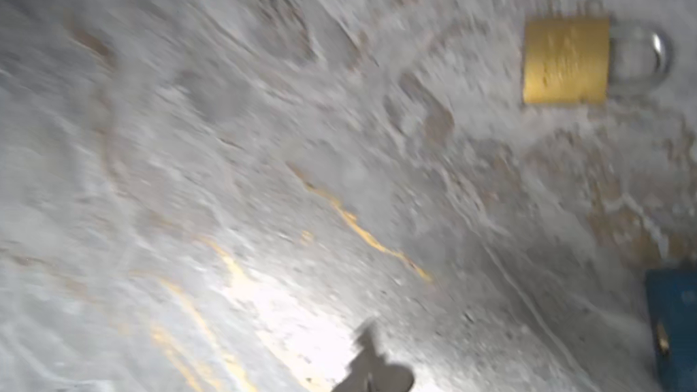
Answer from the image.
The length of the small brass padlock at pixel (569, 43) is about 5 cm.
The estimated distance from the small brass padlock at pixel (569, 43) to the small silver key at pixel (365, 383) is 12 cm.
